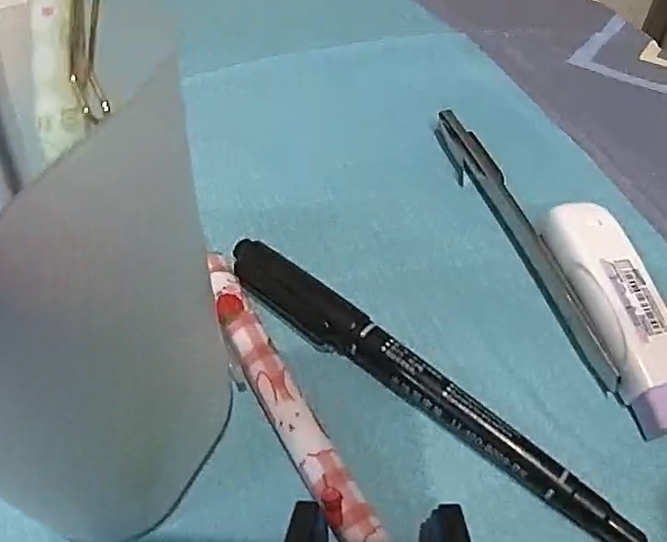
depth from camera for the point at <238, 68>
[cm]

Maybe 24.6 centimetres.

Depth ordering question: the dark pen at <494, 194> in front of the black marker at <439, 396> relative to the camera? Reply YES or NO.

NO

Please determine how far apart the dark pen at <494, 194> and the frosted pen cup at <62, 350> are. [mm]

Just about 154 millimetres.

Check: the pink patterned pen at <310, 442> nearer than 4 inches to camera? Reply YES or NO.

NO

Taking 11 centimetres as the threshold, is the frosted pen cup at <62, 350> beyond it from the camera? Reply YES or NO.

NO

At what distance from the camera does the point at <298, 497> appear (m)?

It's roughly 0.124 metres from the lens.

